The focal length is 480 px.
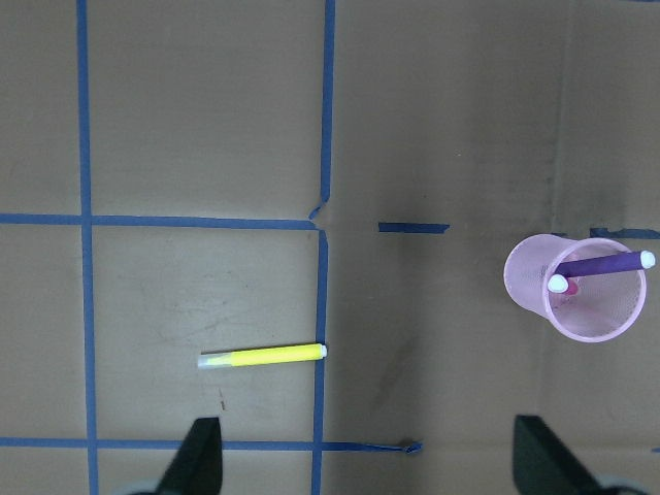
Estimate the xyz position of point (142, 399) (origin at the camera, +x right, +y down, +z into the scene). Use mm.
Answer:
(-201, 160, 501)

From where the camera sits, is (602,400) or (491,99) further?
(602,400)

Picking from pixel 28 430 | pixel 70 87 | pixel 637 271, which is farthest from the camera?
pixel 28 430

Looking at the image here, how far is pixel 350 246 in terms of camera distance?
49.1 cm

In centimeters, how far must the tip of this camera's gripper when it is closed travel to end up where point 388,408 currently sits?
37.3

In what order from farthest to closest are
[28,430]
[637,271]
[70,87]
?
[28,430]
[70,87]
[637,271]

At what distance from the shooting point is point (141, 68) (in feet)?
1.524

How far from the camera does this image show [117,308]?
0.490 m

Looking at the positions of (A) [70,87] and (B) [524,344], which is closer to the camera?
(A) [70,87]

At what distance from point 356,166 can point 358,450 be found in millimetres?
303

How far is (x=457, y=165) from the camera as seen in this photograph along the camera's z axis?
0.486 metres

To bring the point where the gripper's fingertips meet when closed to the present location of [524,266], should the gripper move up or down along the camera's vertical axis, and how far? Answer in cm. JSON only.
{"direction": "up", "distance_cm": 4.0}

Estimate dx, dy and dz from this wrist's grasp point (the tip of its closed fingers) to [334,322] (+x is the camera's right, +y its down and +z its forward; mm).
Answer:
(-11, 20, 339)

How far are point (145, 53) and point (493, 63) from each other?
1.123 feet

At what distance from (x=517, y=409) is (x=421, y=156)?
0.293 m

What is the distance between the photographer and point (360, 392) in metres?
0.509

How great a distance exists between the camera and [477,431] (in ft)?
1.700

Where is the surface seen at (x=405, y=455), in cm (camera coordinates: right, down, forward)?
(7.8, 22.6, 51.8)

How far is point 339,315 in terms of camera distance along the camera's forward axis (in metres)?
0.499

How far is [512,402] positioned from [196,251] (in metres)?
0.372

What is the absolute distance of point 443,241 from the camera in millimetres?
494

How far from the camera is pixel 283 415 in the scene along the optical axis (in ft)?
1.667

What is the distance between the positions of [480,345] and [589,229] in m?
0.167

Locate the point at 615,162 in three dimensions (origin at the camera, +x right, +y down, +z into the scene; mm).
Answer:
(290, -88, 492)

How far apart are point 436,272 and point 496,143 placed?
14.5 centimetres

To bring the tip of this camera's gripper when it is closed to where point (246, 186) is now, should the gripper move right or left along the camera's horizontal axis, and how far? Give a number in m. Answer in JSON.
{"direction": "left", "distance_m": 0.100}
